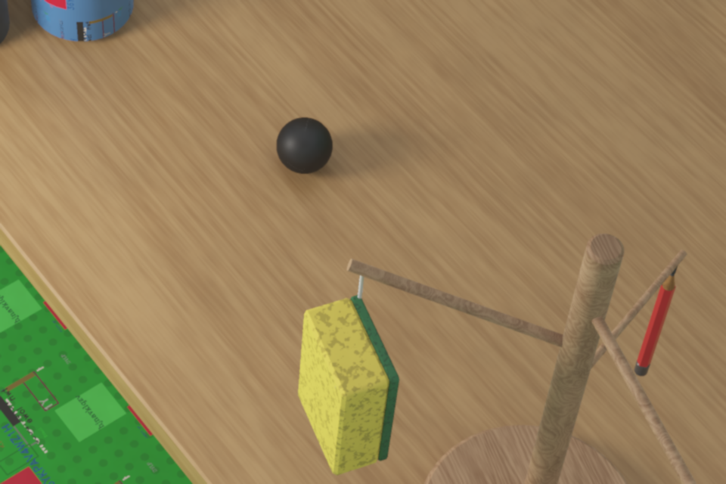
The distance from the camera to the ball located at [304, 145] is 1.5 metres.
The Euclidean distance from the sponge located at [347, 384] to the pencil located at [655, 326] measures 0.3 metres.
The pencil located at [655, 326] is farther from the camera than the sponge located at [347, 384] by 0.2 metres.
The camera depth at pixel [33, 4] is 1.6 metres.
Pixel [404, 361] has a depth from the camera of 1.5 metres.
